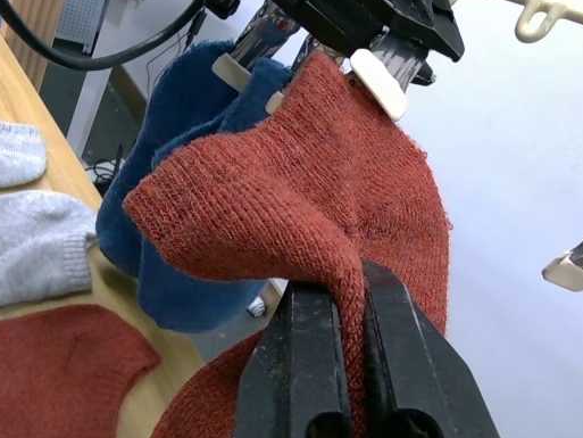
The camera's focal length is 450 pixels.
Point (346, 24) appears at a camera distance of 14 cm.
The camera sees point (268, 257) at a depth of 8 cm.
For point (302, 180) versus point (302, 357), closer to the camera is point (302, 357).
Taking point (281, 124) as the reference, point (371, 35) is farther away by 3 cm.
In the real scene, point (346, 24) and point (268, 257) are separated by 10 cm, point to point.
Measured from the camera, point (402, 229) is 12 cm away.
